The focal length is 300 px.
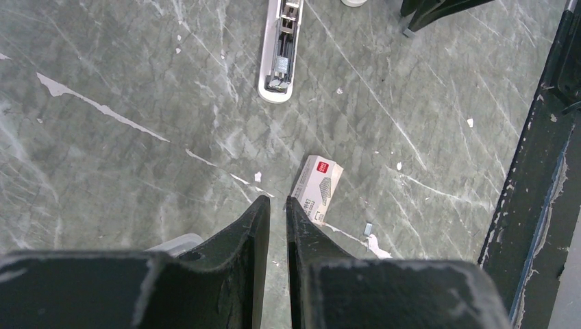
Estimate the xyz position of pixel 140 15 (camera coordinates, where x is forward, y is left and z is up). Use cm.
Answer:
(23.2, 11.9, 12.0)

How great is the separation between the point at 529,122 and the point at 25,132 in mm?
496

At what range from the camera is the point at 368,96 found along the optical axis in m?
0.288

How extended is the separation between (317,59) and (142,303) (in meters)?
0.272

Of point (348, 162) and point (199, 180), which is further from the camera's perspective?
point (348, 162)

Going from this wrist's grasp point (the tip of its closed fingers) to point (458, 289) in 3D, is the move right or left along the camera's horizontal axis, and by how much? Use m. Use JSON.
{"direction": "right", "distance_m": 0.024}

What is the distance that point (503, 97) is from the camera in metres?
0.341

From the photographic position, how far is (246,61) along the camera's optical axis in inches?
10.05

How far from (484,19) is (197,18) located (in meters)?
0.320

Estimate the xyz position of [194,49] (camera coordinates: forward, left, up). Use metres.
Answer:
(0.243, 0.078, 0.097)

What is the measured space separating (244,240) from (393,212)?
23.2 cm

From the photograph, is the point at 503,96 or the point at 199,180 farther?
the point at 503,96

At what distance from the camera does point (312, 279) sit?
0.122 ft

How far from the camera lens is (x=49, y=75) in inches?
8.35

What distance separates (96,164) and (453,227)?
0.336 meters

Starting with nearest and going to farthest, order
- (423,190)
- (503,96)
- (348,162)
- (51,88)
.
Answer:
(51,88) < (348,162) < (423,190) < (503,96)

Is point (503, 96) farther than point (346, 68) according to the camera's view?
Yes

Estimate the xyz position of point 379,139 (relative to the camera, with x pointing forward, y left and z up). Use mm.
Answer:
(289, -87, 26)

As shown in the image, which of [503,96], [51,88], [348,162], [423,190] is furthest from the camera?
[503,96]

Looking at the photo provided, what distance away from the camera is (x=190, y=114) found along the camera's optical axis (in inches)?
9.42

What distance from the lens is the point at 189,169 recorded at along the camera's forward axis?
237mm

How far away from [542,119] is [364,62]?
0.249 m

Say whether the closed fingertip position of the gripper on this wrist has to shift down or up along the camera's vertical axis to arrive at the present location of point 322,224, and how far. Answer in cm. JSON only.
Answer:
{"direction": "down", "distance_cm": 3.5}

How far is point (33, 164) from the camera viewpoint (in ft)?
0.678

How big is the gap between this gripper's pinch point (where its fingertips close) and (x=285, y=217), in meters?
0.111

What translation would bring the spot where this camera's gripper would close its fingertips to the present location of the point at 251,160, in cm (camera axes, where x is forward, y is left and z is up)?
(10.2, 2.7, 2.2)

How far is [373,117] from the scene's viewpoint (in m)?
0.289
